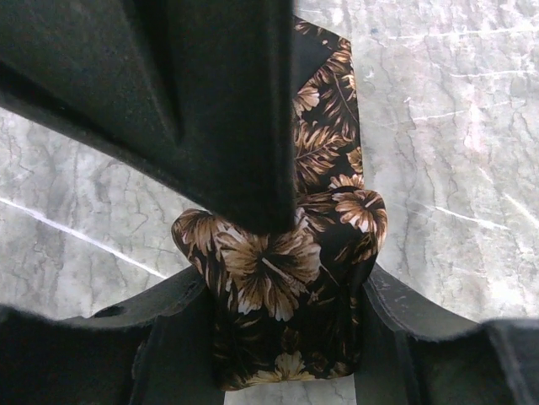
[INFO] end effector tip to the fabric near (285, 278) distance: 5.0 cm
